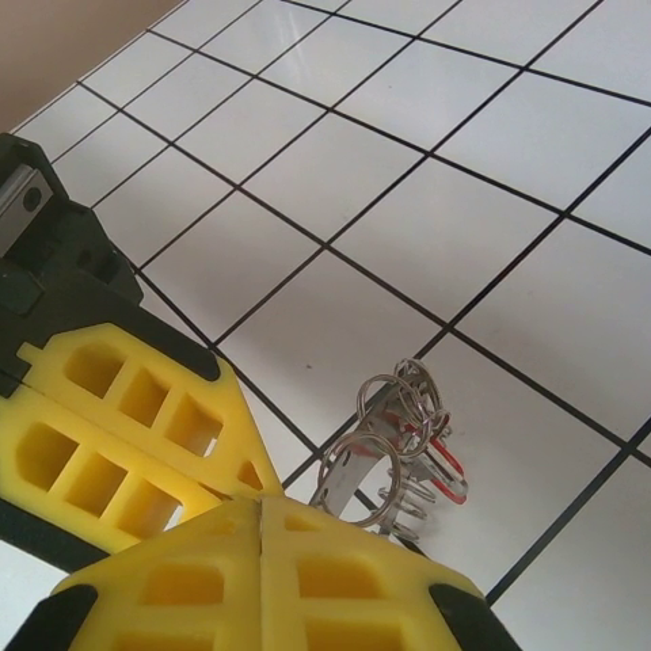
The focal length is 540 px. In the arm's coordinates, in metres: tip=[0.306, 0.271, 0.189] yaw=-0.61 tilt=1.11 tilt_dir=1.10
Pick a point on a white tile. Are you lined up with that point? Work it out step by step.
White tile: at (585, 315)
Going straight down, the gripper lands at: (378, 640)
Gap right in the image ≈ 0.128 m
Gap up in the image ≈ 0.141 m
Image right, in the arm's axes = (cos(yaw), sin(yaw)) = (cos(-0.61), sin(-0.61)) = (0.820, -0.573)
Image up, in the arm's axes = (-sin(yaw), cos(yaw)) = (0.573, 0.820)
Move = gap right × image right + gap up × image up = 0.128 × (0.820, -0.573) + 0.141 × (0.573, 0.820) = (0.186, 0.042) m
Goal = tip + move = (0.306, 0.271) + (0.186, 0.042) = (0.492, 0.313) m
Distance to move = √(0.186² + 0.042²) = 0.191 m
Lined up (within 0.02 m)? 0.191 ≥ 0.02, so no
